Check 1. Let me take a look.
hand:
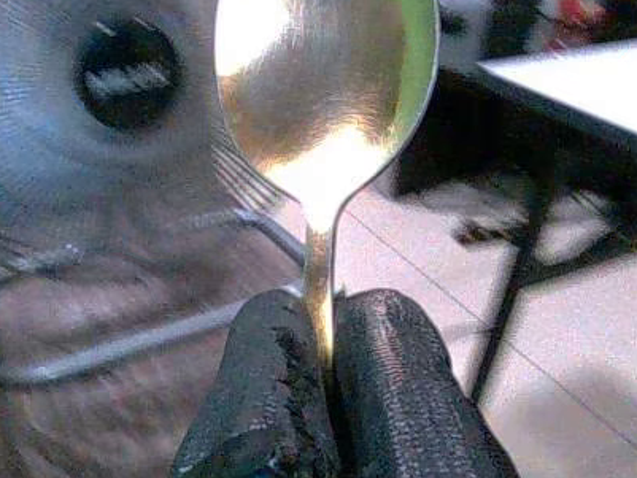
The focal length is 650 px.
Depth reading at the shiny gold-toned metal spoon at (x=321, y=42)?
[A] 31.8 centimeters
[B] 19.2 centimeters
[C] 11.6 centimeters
[C]
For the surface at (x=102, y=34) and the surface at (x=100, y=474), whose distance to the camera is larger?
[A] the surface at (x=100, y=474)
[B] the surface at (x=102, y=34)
[A]
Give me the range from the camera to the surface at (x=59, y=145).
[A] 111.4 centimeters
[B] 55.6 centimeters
[B]
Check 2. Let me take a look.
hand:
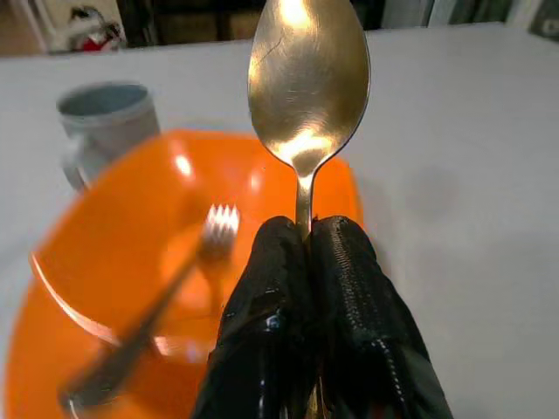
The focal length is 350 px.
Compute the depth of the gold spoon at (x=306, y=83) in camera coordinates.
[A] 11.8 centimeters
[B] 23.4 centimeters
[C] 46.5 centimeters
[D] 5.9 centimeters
[A]
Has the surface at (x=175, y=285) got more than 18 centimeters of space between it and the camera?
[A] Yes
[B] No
[A]
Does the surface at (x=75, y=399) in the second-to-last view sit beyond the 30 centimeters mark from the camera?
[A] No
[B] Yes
[B]
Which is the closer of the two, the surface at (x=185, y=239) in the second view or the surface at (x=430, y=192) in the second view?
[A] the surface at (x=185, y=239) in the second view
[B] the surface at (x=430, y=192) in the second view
[A]
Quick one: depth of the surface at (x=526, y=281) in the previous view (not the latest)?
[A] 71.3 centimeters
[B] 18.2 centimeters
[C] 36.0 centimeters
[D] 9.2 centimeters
[A]
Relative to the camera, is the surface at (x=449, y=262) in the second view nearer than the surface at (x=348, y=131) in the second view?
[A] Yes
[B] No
[B]
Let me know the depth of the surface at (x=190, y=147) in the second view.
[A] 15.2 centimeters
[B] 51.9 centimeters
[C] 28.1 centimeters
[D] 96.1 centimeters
[C]
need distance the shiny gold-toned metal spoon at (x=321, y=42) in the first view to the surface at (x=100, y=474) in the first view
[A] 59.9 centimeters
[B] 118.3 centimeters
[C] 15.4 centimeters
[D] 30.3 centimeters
[A]
